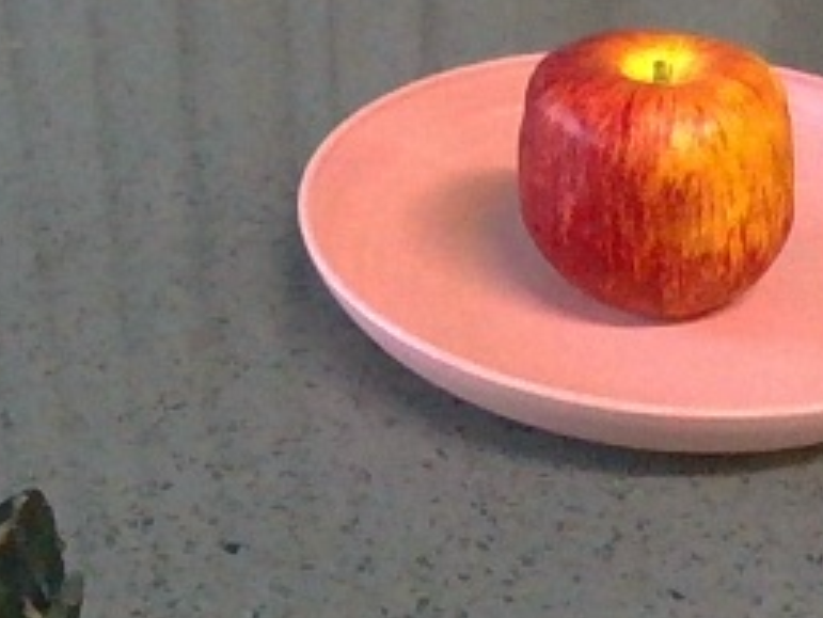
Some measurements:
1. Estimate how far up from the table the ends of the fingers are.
Approximately 12.1 cm.
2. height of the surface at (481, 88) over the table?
Approximately 2.8 cm.
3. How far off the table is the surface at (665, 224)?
Approximately 4.3 cm.
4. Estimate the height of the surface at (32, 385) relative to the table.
Approximately 0.0 cm.
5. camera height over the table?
Approximately 18.9 cm.
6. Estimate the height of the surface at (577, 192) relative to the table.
Approximately 4.7 cm.
